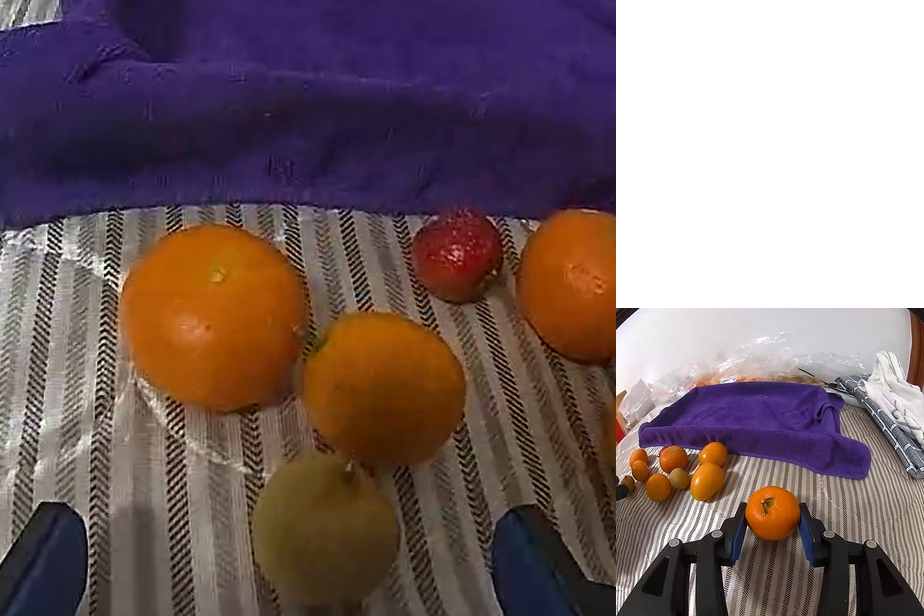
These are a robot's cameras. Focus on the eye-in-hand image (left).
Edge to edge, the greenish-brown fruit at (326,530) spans 2.6 centimeters.
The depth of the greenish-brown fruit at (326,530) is 11.6 centimeters.
